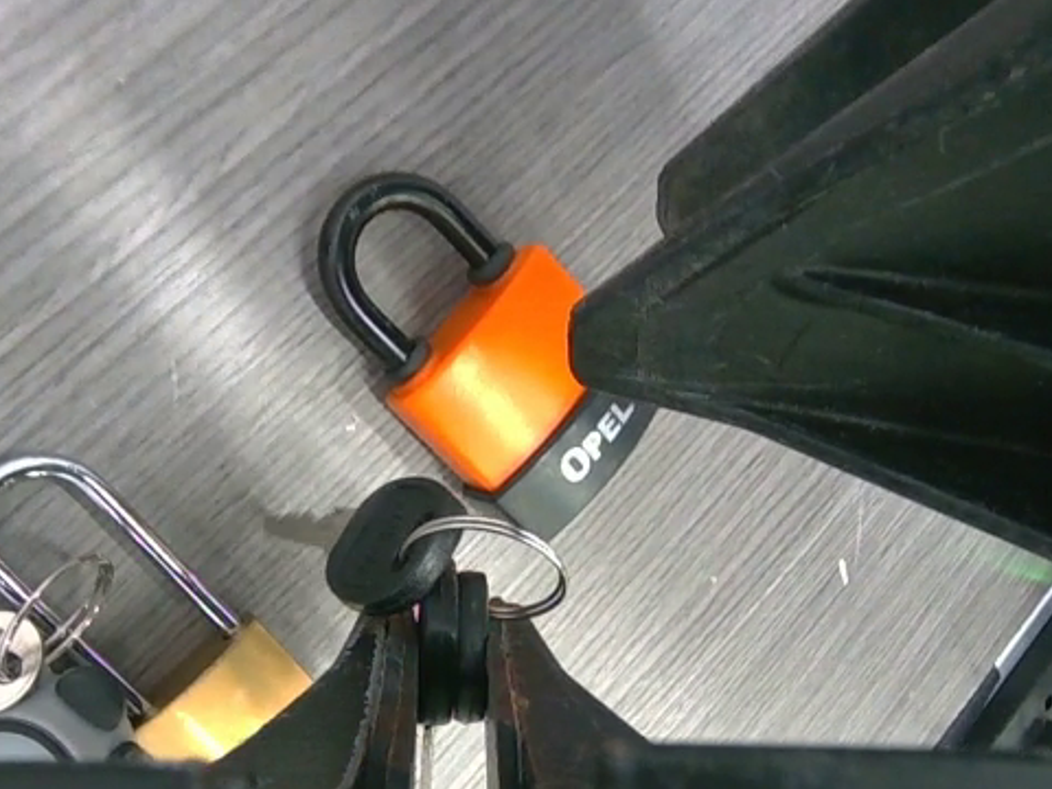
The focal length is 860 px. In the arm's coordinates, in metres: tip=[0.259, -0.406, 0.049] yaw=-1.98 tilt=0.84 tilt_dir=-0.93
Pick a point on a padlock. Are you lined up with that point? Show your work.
Padlock: pixel (485, 389)
Going straight down, the gripper lands at: (376, 578)
Offset right in the image ≈ 0.012 m
Offset up in the image ≈ 0.039 m
Image right, in the arm's axes = (cos(yaw), sin(yaw)) = (cos(-1.98), sin(-1.98)) = (-0.398, -0.917)
Image up, in the arm's axes = (-sin(yaw), cos(yaw)) = (0.917, -0.398)
Move = offset right * image right + offset up * image up = 0.012 * (-0.398, -0.917) + 0.039 * (0.917, -0.398) = (0.031, -0.027) m
Target = tip + move = (0.259, -0.406) + (0.031, -0.027) = (0.290, -0.433) m
Distance to move = sqrt(0.031^2 + (-0.027)^2) = 0.041 m
Lined up (within 0.02 m)? 0.041 >= 0.02, so no
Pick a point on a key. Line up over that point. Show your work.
Key: pixel (373, 579)
Going straight down, the gripper lands at: (376, 578)
Offset right in the image ≈ -0.019 m
Offset up in the image ≈ 0.013 m
Image right, in the arm's axes = (cos(yaw), sin(yaw)) = (cos(-1.98), sin(-1.98)) = (-0.398, -0.917)
Image up, in the arm's axes = (-sin(yaw), cos(yaw)) = (0.917, -0.398)
Move = offset right * image right + offset up * image up = -0.019 * (-0.398, -0.917) + 0.013 * (0.917, -0.398) = (0.019, 0.012) m
Target = tip + move = (0.259, -0.406) + (0.019, 0.012) = (0.278, -0.394) m
Distance to move = sqrt(0.019^2 + 0.012^2) = 0.022 m
Lined up to begin with (within 0.02 m)? 0.022 >= 0.02, so no
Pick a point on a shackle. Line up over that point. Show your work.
Shackle: pixel (389, 191)
Going straight down, the gripper lands at: (376, 578)
Offset right in the image ≈ -0.003 m
Offset up in the image ≈ 0.074 m
Image right, in the arm's axes = (cos(yaw), sin(yaw)) = (cos(-1.98), sin(-1.98)) = (-0.398, -0.917)
Image up, in the arm's axes = (-sin(yaw), cos(yaw)) = (0.917, -0.398)
Move = offset right * image right + offset up * image up = -0.003 * (-0.398, -0.917) + 0.074 * (0.917, -0.398) = (0.069, -0.027) m
Target = tip + move = (0.259, -0.406) + (0.069, -0.027) = (0.328, -0.433) m
Distance to move = sqrt(0.069^2 + (-0.027)^2) = 0.074 m
Lined up to begin with (within 0.02 m)? 0.074 >= 0.02, so no
